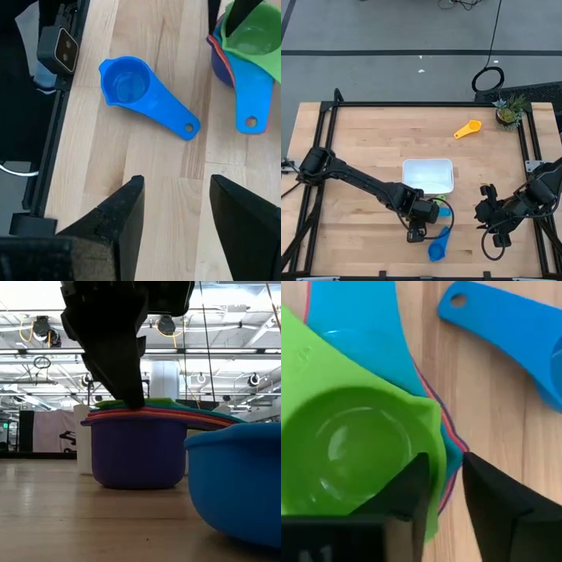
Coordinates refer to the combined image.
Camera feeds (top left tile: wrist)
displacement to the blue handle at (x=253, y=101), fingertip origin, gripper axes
8.6 cm right, 0.7 cm up, 14.3 cm forward.

